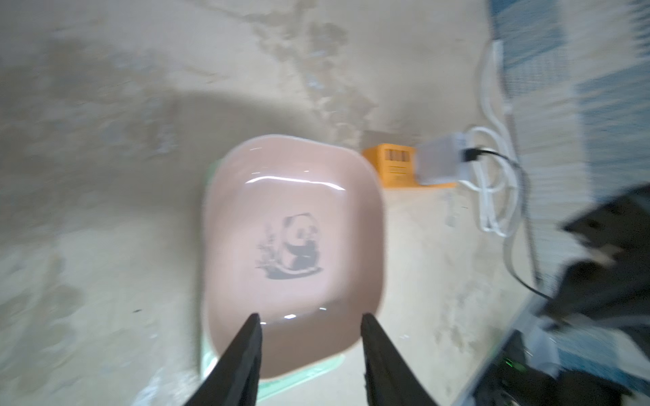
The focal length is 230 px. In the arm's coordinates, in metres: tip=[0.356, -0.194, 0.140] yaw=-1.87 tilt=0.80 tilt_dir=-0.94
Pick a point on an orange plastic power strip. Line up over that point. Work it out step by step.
Orange plastic power strip: at (393, 165)
Spot straight below the gripper: (246, 280)
Error right in the image: about 0.159 m
Error up in the image: about 0.108 m
Image right, in the arm's axes = (cos(yaw), sin(yaw)) = (cos(-1.87), sin(-1.87)) = (-0.295, -0.956)
Image up, in the arm's axes = (-sin(yaw), cos(yaw)) = (0.956, -0.295)
Move = error right * image right + error up * image up = 0.159 * (-0.295, -0.956) + 0.108 * (0.956, -0.295) = (0.056, -0.184) m
Goal = tip + move = (0.356, -0.194) + (0.056, -0.184) = (0.412, -0.378) m
Distance to move = sqrt(0.056^2 + (-0.184)^2) = 0.192 m
Already lined up (within 0.02 m)? 0.192 >= 0.02, so no
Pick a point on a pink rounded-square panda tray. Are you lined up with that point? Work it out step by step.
Pink rounded-square panda tray: at (292, 210)
Spot straight below the gripper: (246, 280)
Error right in the image: about 0.038 m
Error up in the image: about 0.055 m
Image right, in the arm's axes = (cos(yaw), sin(yaw)) = (cos(-1.87), sin(-1.87)) = (-0.295, -0.956)
Image up, in the arm's axes = (-sin(yaw), cos(yaw)) = (0.956, -0.295)
Move = error right * image right + error up * image up = 0.038 * (-0.295, -0.956) + 0.055 * (0.956, -0.295) = (0.041, -0.053) m
Goal = tip + move = (0.356, -0.194) + (0.041, -0.053) = (0.397, -0.247) m
Distance to move = sqrt(0.041^2 + (-0.053)^2) = 0.067 m
Lined up (within 0.02 m)? 0.067 >= 0.02, so no
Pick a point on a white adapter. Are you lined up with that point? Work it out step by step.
White adapter: at (439, 161)
Spot straight below the gripper: (246, 280)
Error right in the image: about 0.206 m
Error up in the image: about 0.112 m
Image right, in the arm's axes = (cos(yaw), sin(yaw)) = (cos(-1.87), sin(-1.87)) = (-0.295, -0.956)
Image up, in the arm's axes = (-sin(yaw), cos(yaw)) = (0.956, -0.295)
Move = error right * image right + error up * image up = 0.206 * (-0.295, -0.956) + 0.112 * (0.956, -0.295) = (0.046, -0.230) m
Goal = tip + move = (0.356, -0.194) + (0.046, -0.230) = (0.402, -0.424) m
Distance to move = sqrt(0.046^2 + (-0.230)^2) = 0.235 m
Lined up (within 0.02 m)? 0.235 >= 0.02, so no
